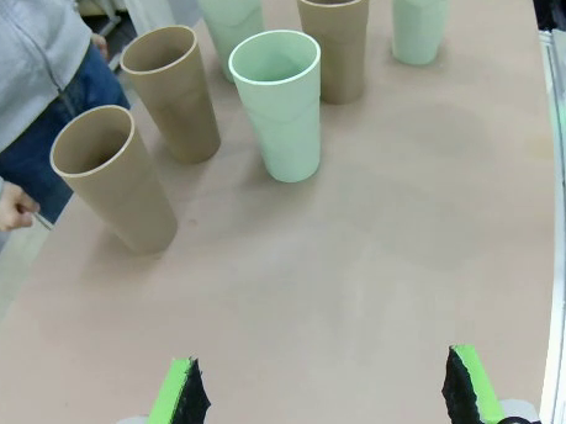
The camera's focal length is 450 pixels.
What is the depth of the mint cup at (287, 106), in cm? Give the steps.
True size ≈ 7.5 cm
Opposite edges: (244, 106), (319, 106)
Size in the image = 319 − 244 = 75 px
Depth = focal length × true size / size in the image = 450 × 7.5 / 75 = 45.0 cm
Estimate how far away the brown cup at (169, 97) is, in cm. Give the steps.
True size ≈ 7.2 cm
Opposite edges: (144, 104), (207, 88)
Size in the image = √((207 − 144)² + (104 − 88)²) = 65 px
Depth = focal length × true size / size in the image = 450 × 7.2 / 65 = 49.8 cm
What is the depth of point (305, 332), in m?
0.428
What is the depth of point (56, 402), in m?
0.415
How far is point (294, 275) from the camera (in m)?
0.462
